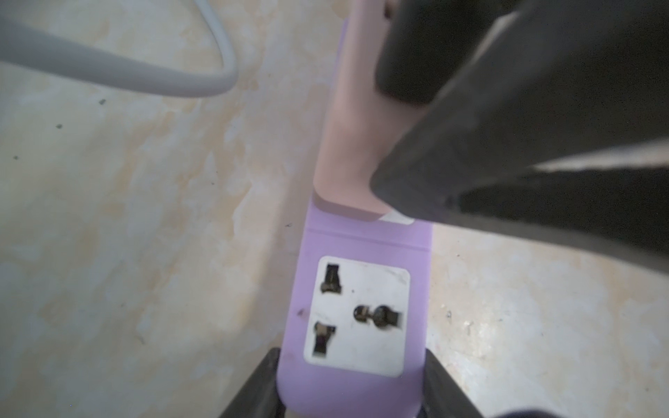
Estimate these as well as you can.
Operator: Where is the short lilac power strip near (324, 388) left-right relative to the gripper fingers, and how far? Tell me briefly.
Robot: Estimate: 0.4cm left.
